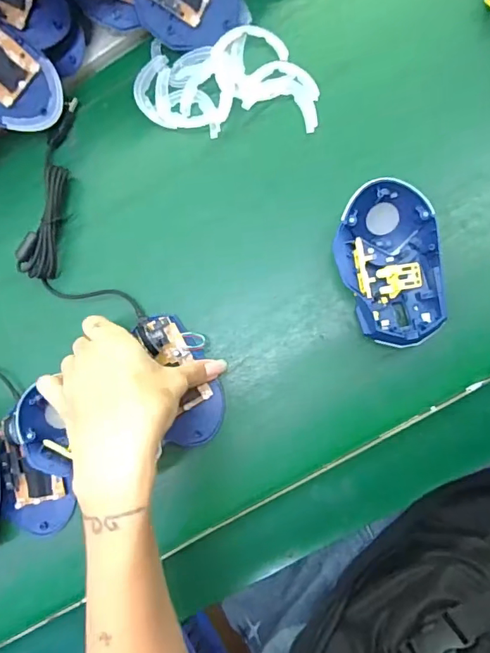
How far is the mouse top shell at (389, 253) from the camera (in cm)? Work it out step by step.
Edge pixels: (382, 177), (399, 348)
Actual size ≈ 13.2 cm
Size in pixels = √((399 − 382)² + (348 − 177)²) = 172 px
Focal length ≈ 480 px
Distance = focal length × actual size / size in pixels = 480 × 13.2 / 172 = 36.8 cm
